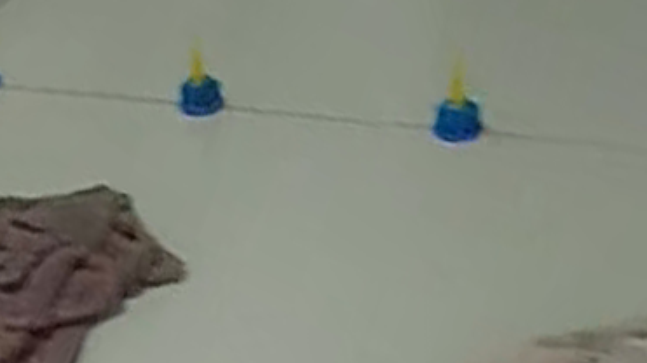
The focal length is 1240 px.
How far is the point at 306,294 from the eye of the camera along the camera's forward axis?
0.99m

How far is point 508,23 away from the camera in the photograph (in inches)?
47.04

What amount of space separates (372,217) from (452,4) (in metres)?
0.24

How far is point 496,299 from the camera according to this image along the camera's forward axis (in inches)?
36.42

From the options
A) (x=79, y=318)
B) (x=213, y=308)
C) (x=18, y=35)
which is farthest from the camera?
(x=18, y=35)

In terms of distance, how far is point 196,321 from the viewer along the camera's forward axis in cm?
104.2

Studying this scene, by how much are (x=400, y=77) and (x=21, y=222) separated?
2.040ft

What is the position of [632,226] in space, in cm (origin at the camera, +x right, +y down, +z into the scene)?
(19.5, 2.8, 80.6)

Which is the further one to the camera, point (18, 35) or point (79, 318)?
point (18, 35)

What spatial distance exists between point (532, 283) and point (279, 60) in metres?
0.49

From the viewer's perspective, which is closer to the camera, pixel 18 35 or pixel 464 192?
pixel 464 192

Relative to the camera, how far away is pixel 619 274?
0.85 meters

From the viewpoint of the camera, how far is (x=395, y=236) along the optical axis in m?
0.92

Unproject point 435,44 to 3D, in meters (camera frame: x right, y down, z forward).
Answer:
(0.103, -0.127, 1.158)

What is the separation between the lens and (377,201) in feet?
2.97

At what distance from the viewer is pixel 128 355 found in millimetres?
1060

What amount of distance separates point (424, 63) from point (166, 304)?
0.34 m

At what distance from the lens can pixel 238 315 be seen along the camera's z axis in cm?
101.8

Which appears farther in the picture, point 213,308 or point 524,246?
point 213,308

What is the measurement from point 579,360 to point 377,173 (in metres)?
0.35

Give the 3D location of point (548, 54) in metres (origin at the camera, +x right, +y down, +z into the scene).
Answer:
(0.211, -0.119, 1.180)

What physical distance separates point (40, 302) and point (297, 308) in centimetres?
38.2

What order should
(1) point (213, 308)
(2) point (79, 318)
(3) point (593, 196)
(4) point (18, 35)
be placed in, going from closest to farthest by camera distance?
(2) point (79, 318)
(3) point (593, 196)
(1) point (213, 308)
(4) point (18, 35)
